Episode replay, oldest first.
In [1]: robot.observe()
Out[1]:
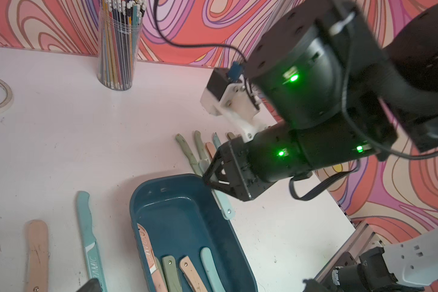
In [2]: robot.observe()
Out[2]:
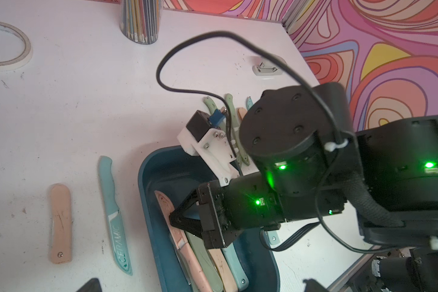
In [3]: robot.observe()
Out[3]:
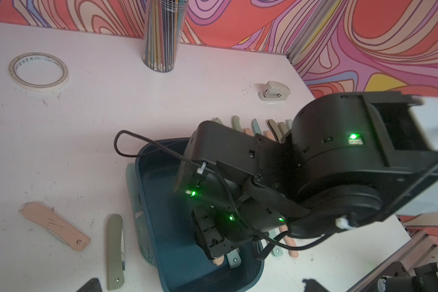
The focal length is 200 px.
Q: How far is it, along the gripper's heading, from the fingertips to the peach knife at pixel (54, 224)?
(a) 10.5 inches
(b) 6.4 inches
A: b
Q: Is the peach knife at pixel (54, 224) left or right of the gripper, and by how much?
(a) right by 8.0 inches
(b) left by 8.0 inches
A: b
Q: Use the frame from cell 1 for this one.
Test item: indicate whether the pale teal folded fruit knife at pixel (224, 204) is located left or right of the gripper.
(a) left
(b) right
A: b
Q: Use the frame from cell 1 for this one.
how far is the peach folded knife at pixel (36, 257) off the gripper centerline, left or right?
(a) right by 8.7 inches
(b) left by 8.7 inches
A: b
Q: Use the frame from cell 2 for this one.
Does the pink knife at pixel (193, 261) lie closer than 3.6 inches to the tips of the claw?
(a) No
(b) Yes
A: a
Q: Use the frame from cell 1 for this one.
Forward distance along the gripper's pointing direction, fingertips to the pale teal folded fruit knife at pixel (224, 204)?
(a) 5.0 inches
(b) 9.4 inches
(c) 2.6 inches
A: b
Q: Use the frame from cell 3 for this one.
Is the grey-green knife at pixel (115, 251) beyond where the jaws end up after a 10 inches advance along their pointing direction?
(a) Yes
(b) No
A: b
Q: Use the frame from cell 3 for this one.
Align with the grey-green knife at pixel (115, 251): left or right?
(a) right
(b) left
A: b
